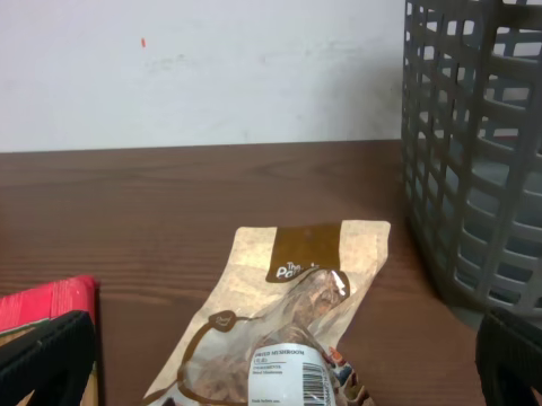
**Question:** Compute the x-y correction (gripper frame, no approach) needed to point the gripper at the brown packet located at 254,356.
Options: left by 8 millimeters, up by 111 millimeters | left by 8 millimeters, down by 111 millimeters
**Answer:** left by 8 millimeters, down by 111 millimeters

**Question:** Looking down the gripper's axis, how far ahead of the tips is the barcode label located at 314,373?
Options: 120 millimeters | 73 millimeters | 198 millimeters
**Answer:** 73 millimeters

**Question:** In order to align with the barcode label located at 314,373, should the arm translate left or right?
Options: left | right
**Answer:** right

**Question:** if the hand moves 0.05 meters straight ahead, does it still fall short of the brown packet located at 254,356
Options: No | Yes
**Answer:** Yes

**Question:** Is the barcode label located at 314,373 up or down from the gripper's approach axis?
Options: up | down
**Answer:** down

